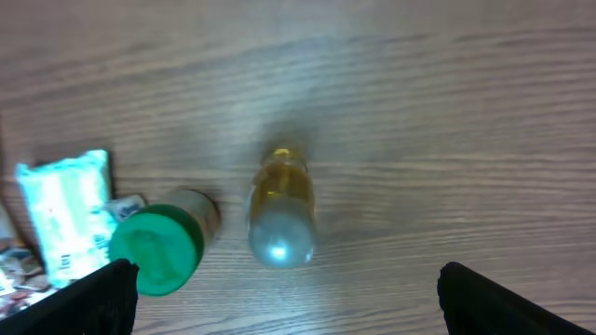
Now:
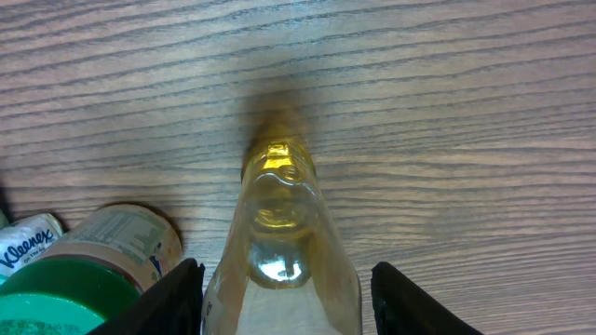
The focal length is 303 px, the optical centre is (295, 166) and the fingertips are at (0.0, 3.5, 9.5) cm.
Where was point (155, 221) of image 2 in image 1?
[205, 201]
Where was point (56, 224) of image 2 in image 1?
[142, 202]
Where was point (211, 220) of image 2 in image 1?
[239, 204]
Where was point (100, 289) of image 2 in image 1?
[183, 220]
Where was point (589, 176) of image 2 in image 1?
[498, 179]
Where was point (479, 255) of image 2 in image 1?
[427, 237]
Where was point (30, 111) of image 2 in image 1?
[137, 130]
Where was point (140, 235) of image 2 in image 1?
[198, 204]
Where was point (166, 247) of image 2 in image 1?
[211, 217]
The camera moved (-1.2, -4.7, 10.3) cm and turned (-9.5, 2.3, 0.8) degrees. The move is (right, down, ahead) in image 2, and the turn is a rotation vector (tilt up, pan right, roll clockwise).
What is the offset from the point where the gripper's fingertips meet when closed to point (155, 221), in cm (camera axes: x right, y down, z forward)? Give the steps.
Match in image 1: (205, 201)
Lens distortion: small
With the camera's turn undone = (205, 201) rotated by (9.5, -2.3, -0.8) degrees = (192, 152)
Shift in y = 152 - 221 = -69 px
Pixels from centre = 152 - 166 = -14 px
Depth = (focal length · move down - pixels from centre · move ahead) / shift = (303 · (-4.7) - (-14) · 10.3) / (-69) = (-1424.1 - (-144.2)) / (-69) = -1279.9 / (-69) = 18.5 cm
Right of the camera = (x - centre x) · depth / focal length = (155 - 295) · 18.5 / 303 = -8.5 cm
Down from the camera = (y - centre y) · depth / focal length = (221 - 166) · 18.5 / 303 = 3.4 cm
From the fingertips = (right, down, depth) - fingertips = (-8.5, 3.4, 18.5) - (0.0, 3.5, 9.5) = (-8.5, -0.1, 9.0) cm
Between the fingers? no
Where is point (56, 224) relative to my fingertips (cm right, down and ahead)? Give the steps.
Match in image 1: (142, 202)
Lens distortion: small
With the camera's turn undone = (142, 202) rotated by (9.5, -2.3, -0.8) degrees = (128, 154)
Shift in x = 128 - 56 = 72 px
Pixels from centre = 128 - 295 = -167 px
Depth = (focal length · move right - pixels from centre · move ahead) / shift = (303 · (-1.2) - (-167) · 10.3) / 72 = (-363.6 - (-1720.1)) / 72 = 1356.5 / 72 = 18.8 cm
Right of the camera ≈ -15.0 cm
Down from the camera ≈ 3.7 cm
From the fingertips = (right, down, depth) - fingertips = (-15.0, 3.7, 18.8) - (0.0, 3.5, 9.5) = (-15.0, 0.2, 9.3) cm
Between the fingers? no
